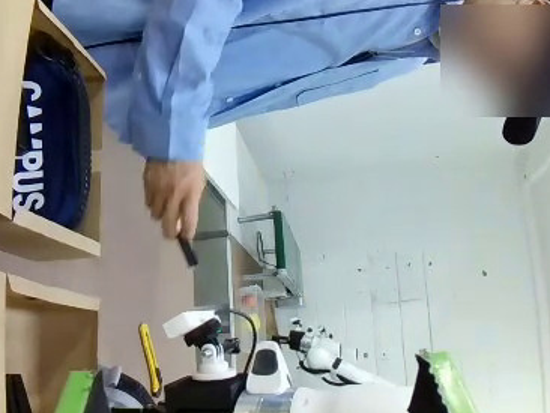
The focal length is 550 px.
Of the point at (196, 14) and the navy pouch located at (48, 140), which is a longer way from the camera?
The point at (196, 14) lies farther out.
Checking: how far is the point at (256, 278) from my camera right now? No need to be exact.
234 cm from the camera.
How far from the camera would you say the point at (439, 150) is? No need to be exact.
Roughly 371 cm.
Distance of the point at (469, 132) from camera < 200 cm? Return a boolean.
False
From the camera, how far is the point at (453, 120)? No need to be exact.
337 cm or so.
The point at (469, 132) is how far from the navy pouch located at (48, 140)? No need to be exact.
approx 335 cm
